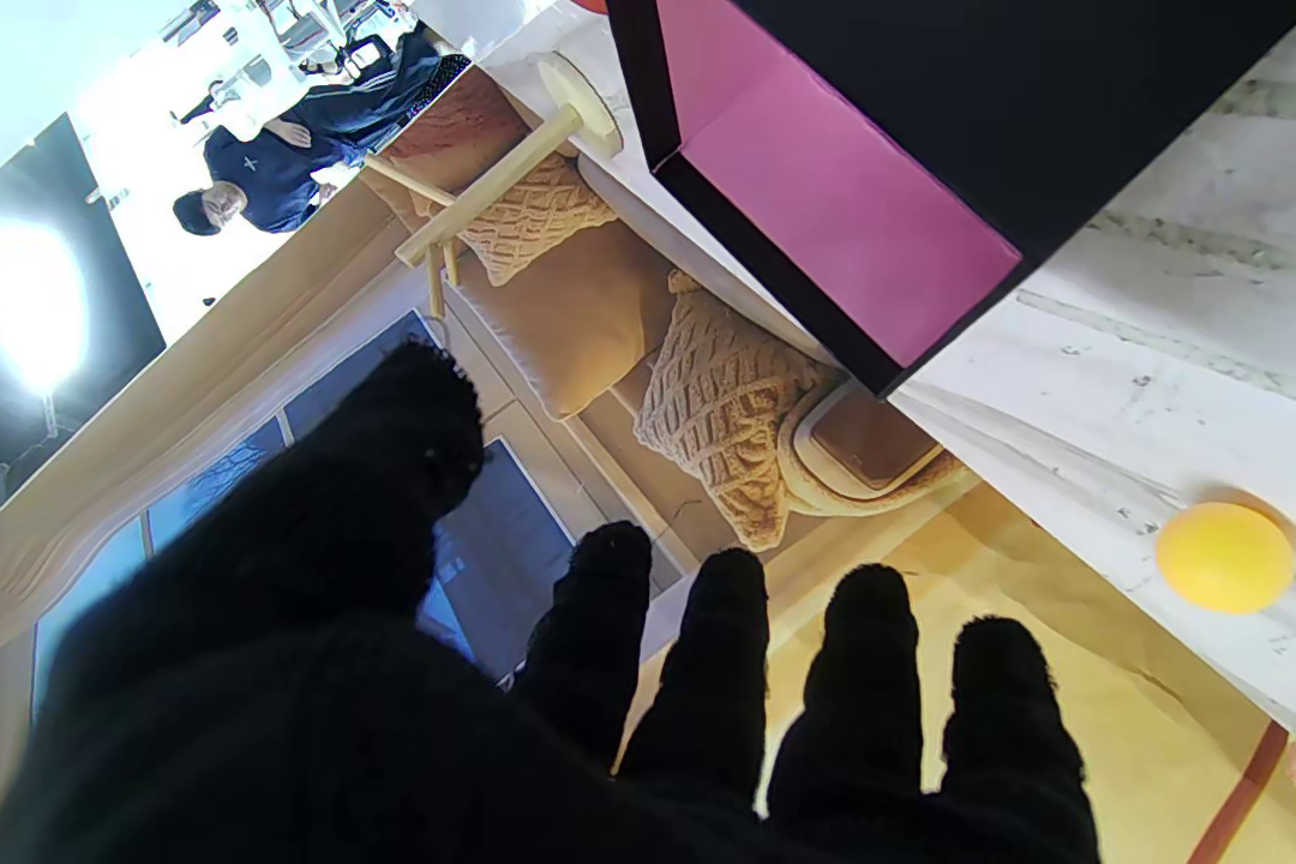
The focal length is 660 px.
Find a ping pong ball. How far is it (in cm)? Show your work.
Location: (1223, 558)
Endpoints: (1225, 503), (1225, 612)
Size in pixels = 612 - 503 = 109 px
Real size ≈ 4.1 cm
Depth = focal length × real size / size in pixels = 660 × 4.1 / 109 = 24.8 cm
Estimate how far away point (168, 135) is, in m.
2.88
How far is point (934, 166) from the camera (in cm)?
11.6
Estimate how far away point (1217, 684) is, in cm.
41.6
